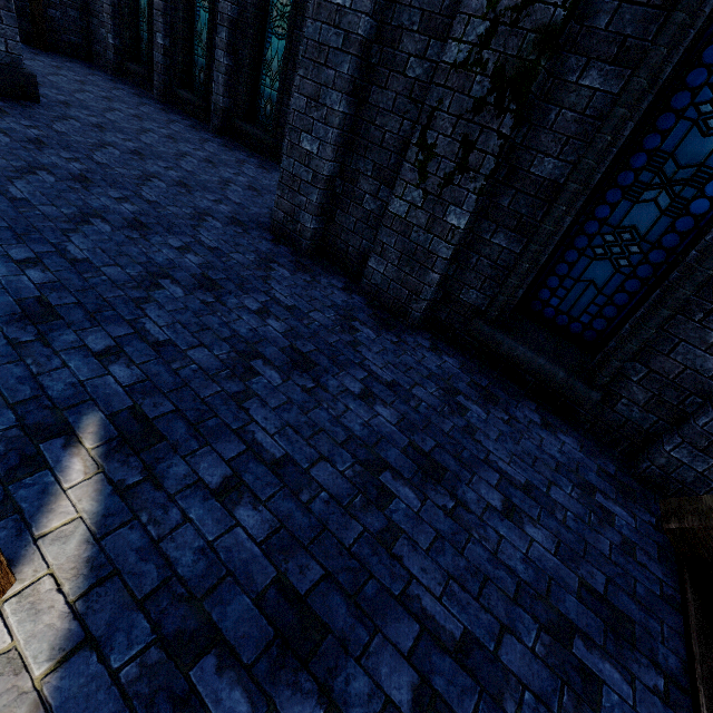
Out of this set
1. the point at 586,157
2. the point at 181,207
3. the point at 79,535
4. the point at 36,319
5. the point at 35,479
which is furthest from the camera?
the point at 181,207

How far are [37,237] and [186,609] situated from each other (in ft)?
12.9

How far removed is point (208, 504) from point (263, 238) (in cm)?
430

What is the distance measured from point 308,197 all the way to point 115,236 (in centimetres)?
246

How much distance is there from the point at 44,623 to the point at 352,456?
1816 millimetres

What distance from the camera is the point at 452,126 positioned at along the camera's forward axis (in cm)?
368

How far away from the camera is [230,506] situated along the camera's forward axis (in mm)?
2139

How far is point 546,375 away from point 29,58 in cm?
1571

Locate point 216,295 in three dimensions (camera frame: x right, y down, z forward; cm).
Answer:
(-151, -65, 384)

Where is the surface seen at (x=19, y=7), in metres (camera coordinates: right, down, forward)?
(-10.52, -10.91, 11.13)

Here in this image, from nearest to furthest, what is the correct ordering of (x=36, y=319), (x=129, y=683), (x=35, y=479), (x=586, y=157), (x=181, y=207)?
(x=129, y=683)
(x=35, y=479)
(x=36, y=319)
(x=586, y=157)
(x=181, y=207)

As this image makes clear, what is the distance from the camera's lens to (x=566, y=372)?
3.80 m

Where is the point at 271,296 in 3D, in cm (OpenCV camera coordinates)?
(-100, -70, 418)

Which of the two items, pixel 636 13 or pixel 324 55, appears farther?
pixel 324 55

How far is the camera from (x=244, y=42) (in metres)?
9.09

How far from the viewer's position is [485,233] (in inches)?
161

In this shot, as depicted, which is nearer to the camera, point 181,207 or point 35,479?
point 35,479

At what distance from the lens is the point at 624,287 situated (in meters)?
3.84

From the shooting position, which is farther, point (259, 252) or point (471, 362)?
point (259, 252)

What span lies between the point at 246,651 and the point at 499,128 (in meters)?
4.42

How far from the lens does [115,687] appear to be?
1433 mm

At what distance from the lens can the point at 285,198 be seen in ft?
17.4

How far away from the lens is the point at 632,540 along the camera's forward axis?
297cm
